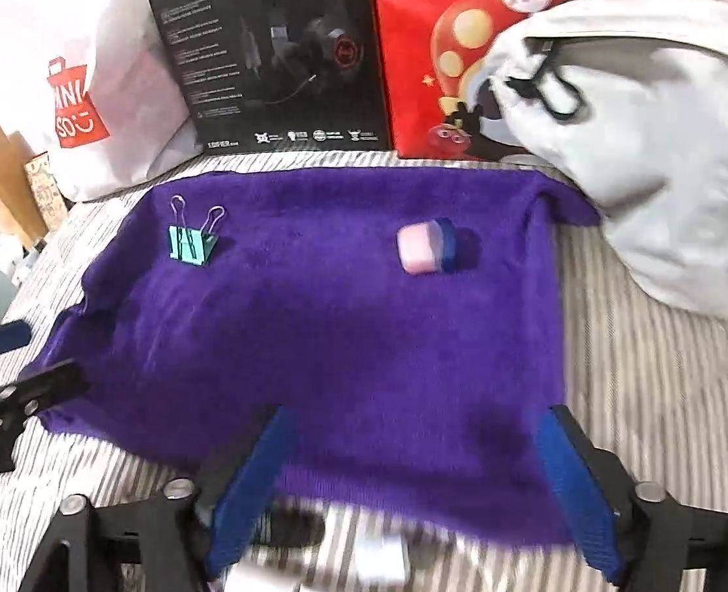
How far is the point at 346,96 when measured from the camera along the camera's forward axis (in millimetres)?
312

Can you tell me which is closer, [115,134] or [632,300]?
[632,300]

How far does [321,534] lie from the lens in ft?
0.576

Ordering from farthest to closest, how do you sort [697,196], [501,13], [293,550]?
[501,13], [293,550], [697,196]

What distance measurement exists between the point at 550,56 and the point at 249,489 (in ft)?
0.741

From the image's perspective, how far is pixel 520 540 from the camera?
0.487ft

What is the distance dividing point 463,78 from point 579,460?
0.263m

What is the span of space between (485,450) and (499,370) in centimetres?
4.6

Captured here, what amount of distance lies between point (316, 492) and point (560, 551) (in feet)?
0.407

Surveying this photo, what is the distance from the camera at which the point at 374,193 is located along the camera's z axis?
0.910ft

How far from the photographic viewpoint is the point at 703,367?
178mm

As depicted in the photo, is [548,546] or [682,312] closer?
[548,546]

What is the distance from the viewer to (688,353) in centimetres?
18.6

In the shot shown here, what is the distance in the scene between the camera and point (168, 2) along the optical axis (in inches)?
10.06

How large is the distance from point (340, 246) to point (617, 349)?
19.5 centimetres

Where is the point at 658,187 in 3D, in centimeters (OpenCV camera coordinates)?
(15.9, -6.2, 16.9)

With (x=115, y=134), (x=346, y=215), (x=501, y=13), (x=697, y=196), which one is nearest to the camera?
(x=697, y=196)

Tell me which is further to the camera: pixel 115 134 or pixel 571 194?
pixel 115 134

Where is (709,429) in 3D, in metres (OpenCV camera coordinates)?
(0.197, 0.078, 0.156)

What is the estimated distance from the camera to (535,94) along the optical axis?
185mm

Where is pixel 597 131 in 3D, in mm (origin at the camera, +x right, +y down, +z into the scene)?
(119, -88, 171)

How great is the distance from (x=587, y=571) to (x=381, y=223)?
253mm

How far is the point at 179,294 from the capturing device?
0.284m
